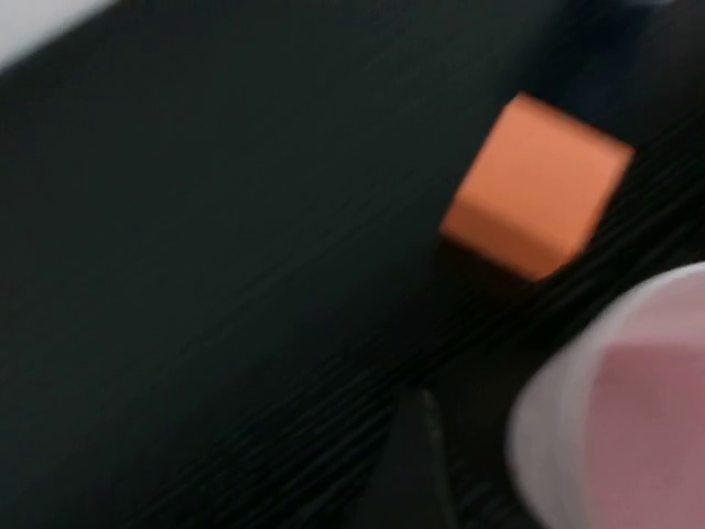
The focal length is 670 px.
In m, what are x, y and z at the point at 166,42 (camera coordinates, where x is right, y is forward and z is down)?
(-0.078, 0.279, -0.094)

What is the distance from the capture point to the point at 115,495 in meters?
0.220

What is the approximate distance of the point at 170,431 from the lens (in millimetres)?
227

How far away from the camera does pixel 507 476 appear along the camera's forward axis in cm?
22.3

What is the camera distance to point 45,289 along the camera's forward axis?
0.243 m

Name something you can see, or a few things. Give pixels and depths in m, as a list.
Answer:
- orange cube [537,185]: 0.218 m

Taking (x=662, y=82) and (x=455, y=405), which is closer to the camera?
(x=455, y=405)

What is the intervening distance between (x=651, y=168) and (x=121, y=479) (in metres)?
0.224

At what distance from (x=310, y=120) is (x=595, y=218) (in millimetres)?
117

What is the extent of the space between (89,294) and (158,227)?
3.4cm

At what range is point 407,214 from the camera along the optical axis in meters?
0.255

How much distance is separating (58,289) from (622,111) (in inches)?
8.92

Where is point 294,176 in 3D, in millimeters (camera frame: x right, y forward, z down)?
(-23, 259, -37)

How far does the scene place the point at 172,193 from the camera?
256 mm

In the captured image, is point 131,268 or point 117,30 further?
point 117,30

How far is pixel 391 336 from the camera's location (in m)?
0.239

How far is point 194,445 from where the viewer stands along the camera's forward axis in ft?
0.741

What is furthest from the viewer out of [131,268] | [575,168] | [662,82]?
[662,82]
